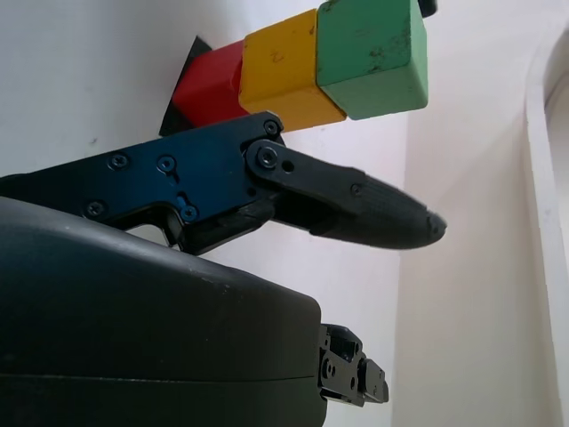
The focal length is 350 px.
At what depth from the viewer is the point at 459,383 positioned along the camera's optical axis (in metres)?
0.617

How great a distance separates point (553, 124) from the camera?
81.0cm

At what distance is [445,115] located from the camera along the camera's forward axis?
81.8cm

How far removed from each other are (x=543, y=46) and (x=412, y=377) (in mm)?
763

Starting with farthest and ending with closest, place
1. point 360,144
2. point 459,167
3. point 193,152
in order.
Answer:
1. point 459,167
2. point 360,144
3. point 193,152

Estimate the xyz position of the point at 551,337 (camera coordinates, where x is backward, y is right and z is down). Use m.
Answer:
(-0.542, 0.406, 0.193)

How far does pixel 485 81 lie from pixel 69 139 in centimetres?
91.3

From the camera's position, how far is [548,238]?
23.49 inches

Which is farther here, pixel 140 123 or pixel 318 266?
pixel 318 266

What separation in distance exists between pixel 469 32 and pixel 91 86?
985 millimetres

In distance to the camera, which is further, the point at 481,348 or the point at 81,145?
the point at 481,348

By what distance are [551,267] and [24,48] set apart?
714 mm

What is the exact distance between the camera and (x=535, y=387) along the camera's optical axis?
0.582 meters

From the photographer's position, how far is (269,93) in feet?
0.630

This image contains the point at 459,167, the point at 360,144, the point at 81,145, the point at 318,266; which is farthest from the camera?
the point at 459,167

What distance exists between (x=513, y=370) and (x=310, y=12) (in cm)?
67.5

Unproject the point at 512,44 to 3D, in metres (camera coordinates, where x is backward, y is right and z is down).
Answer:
(-0.841, 0.536, -0.414)

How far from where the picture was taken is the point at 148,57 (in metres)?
0.206

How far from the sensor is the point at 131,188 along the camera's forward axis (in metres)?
0.078

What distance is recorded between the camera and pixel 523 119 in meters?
0.760

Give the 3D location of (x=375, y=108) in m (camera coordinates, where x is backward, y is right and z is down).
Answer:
(-0.203, 0.049, -0.061)

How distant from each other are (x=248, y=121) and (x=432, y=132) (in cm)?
80.8
